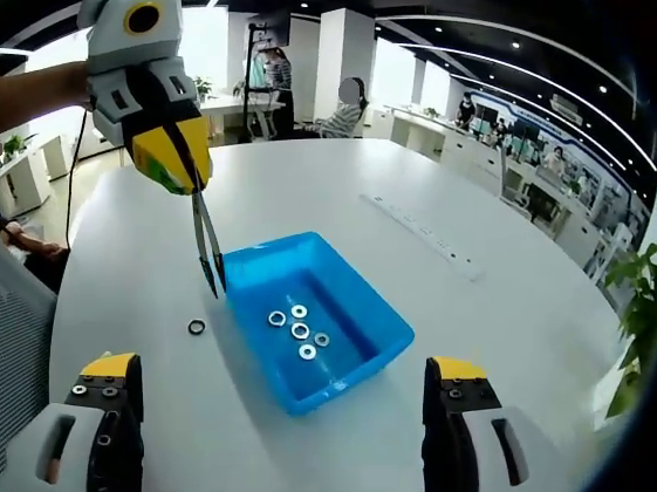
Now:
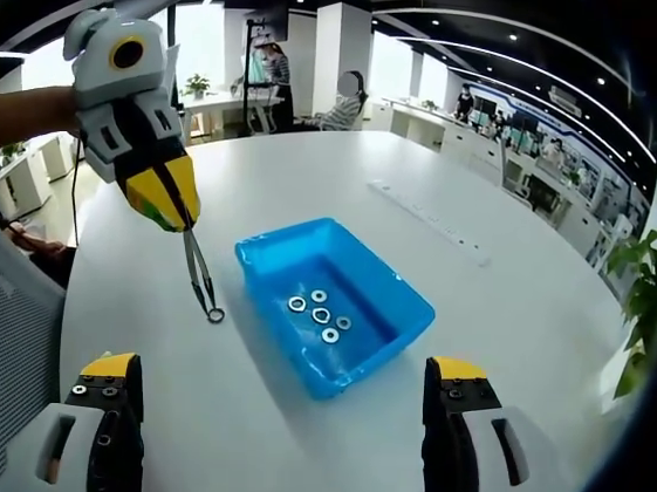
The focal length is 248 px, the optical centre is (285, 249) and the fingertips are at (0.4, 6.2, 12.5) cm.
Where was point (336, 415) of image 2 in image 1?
[310, 431]
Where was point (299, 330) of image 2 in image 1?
[276, 346]
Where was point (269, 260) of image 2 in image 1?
[251, 274]
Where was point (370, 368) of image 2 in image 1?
[346, 386]
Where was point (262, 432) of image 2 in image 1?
[238, 444]
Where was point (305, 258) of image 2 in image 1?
[288, 272]
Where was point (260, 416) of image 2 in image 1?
[236, 428]
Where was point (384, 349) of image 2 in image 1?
[361, 368]
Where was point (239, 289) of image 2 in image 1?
[221, 302]
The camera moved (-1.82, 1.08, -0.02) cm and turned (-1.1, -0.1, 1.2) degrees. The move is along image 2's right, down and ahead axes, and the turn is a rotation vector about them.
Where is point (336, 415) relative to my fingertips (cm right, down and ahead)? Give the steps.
In image 1: (310, 431)
Lens distortion: too large to triangulate
Estimated depth: about 16.3 cm
Right of the camera: about 4.1 cm
Down from the camera: about 13.3 cm
From the fingertips = (right, down, depth) - fingertips = (4.1, 13.3, 16.3) - (0.4, 6.2, 12.5) = (3.7, 7.1, 3.8) cm
If I closed now, would that point be between the fingertips? no
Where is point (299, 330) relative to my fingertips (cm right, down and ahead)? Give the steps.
In image 1: (276, 346)
Lens distortion: small
With the camera's turn undone = (276, 346) rotated by (1.1, 0.1, -1.2) degrees = (278, 341)
Parallax in x = 278 - 299 = -21 px
Pixels from centre = 278 - 285 = -7 px
Depth = (focal length * move right - pixels from centre * move ahead) / parallax = (248 * (-1.82) - (-7) * (-0.02)) / (-21) = (-451.36 - 0.14) / (-21) = -451.5 / (-21) = 21.5 cm
Right of the camera: about 1.2 cm
Down from the camera: about 7.4 cm
From the fingertips = (right, down, depth) - fingertips = (1.2, 7.4, 21.5) - (0.4, 6.2, 12.5) = (0.8, 1.2, 9.0) cm
If I closed now, would that point be between the fingertips? no
